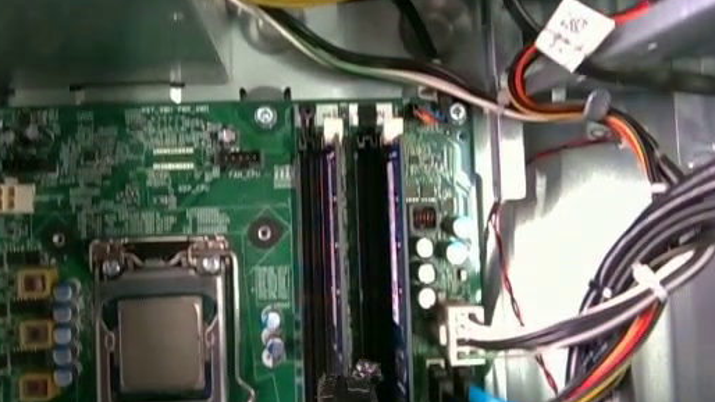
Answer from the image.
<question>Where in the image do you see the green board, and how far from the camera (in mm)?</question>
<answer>(x=79, y=163), 203 millimetres</answer>
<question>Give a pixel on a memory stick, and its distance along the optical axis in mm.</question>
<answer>(x=397, y=258), 189 millimetres</answer>
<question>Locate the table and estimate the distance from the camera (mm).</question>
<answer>I don't see any table in this image.</answer>
